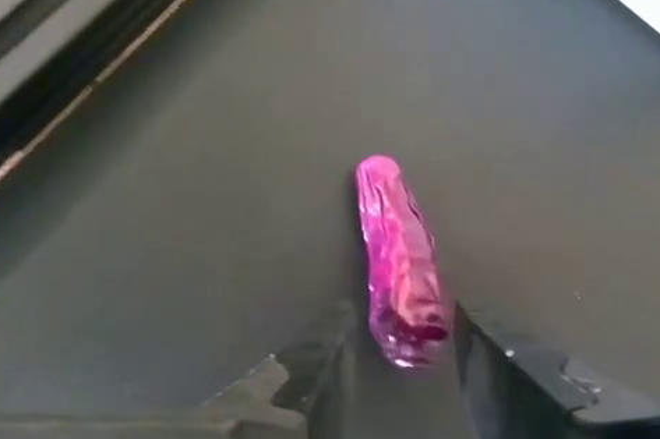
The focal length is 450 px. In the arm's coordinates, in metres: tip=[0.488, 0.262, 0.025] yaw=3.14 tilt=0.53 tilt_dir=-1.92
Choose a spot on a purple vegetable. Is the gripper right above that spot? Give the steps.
Purple vegetable: pixel (399, 264)
Where the gripper would land: (407, 318)
Gap right in the image ≈ -0.003 m
Gap up in the image ≈ 0.013 m
Image right, in the arm's axes = (cos(yaw), sin(yaw)) = (cos(3.14), sin(3.14)) = (-1.000, 0.002)
Image up, in the arm's axes = (-sin(yaw), cos(yaw)) = (-0.002, -1.000)
Move = gap right * image right + gap up * image up = -0.003 * (-1.000, 0.002) + 0.013 * (-0.002, -1.000) = (0.003, -0.013) m
New position = tip + move = (0.488, 0.262) + (0.003, -0.013) = (0.491, 0.249) m
Length of the move = sqrt(0.003^2 + (-0.013)^2) = 0.013 m
Lined up (within 0.02 m)? 0.013 < 0.02, so yes
